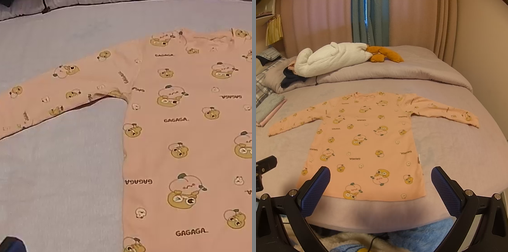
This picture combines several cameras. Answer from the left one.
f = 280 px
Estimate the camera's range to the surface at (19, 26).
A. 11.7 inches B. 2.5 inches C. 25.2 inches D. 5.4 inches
C
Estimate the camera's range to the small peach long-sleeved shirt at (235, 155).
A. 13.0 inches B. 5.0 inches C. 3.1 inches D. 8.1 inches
A
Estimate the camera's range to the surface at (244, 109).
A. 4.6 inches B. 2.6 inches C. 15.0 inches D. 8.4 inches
C
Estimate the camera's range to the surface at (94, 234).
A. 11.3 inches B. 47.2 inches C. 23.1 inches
A
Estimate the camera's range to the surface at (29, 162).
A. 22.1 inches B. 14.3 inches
B
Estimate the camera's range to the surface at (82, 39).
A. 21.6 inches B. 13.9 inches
A
